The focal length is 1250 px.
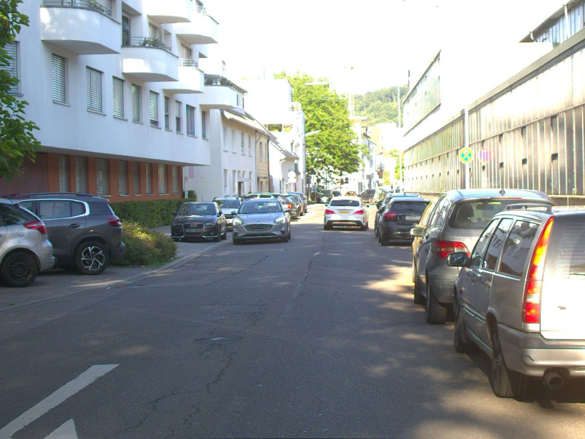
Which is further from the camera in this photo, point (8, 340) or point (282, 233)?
point (282, 233)

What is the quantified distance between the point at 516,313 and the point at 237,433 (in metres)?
2.11

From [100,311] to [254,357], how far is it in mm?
5874

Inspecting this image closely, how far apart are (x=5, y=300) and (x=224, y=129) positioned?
187 feet

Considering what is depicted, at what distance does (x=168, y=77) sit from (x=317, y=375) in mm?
42637

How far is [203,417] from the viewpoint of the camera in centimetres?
831

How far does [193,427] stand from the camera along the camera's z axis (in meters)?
7.98

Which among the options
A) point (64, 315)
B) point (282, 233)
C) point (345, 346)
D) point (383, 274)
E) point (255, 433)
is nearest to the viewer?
point (255, 433)

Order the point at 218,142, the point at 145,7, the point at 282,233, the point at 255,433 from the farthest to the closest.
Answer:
the point at 218,142 → the point at 145,7 → the point at 282,233 → the point at 255,433

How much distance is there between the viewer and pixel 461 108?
62.0 metres

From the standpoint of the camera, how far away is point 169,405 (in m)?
8.96

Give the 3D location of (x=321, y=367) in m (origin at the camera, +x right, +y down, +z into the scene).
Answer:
(0.25, 1.27, 10.81)

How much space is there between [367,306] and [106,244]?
10447 millimetres

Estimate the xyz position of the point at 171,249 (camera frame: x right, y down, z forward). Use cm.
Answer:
(-295, 72, 3063)

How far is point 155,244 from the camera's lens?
29.6m

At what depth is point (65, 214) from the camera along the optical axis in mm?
25605

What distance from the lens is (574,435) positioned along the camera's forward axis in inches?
312

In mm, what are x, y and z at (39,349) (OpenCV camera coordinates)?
(-2511, 1288, 12439)

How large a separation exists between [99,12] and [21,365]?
93.2 ft

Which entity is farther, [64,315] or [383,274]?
[383,274]

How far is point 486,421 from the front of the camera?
8.33 m

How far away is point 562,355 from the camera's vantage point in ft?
26.9
